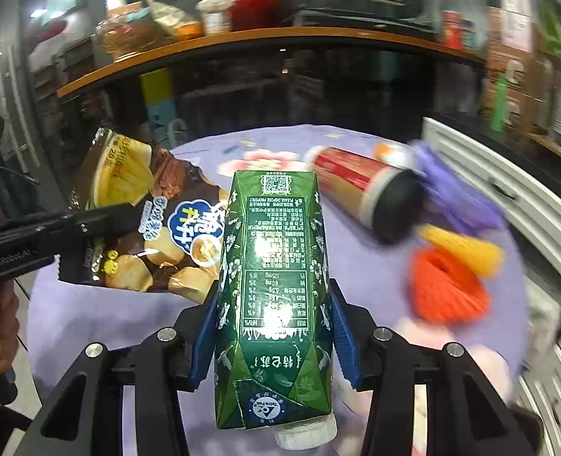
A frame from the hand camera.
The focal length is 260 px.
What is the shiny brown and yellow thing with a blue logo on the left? It is a snack bag.
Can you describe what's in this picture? A gripper with blue-lined jaws holds a green carton over a cloth-covered table, with a snack bag held by another black gripper at the left and several blurry items on the table behind.
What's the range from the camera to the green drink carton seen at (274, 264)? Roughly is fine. around 4 inches
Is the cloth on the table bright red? No, it's pale purple.
